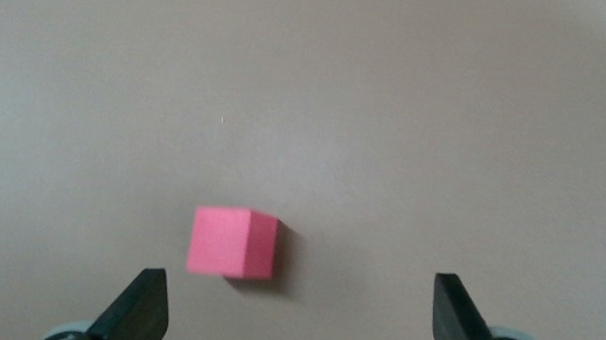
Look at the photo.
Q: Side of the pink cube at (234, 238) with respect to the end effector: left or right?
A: Left.
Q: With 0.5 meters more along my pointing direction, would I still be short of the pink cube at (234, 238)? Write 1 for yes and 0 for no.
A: 0
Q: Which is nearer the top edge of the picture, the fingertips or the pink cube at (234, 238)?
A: The pink cube at (234, 238).
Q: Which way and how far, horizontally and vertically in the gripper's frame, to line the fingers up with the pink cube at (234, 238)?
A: 0.076 meters to the left, 0.060 meters down.
